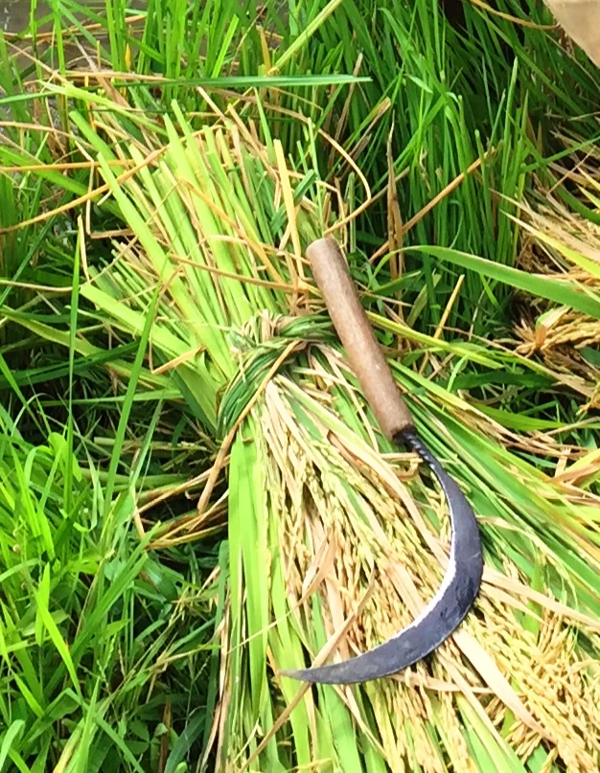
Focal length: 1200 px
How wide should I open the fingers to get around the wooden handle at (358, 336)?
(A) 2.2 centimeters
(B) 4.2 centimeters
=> (A) 2.2 centimeters
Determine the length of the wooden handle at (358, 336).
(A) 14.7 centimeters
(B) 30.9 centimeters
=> (A) 14.7 centimeters
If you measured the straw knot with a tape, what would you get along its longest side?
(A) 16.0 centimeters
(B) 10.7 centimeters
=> (B) 10.7 centimeters
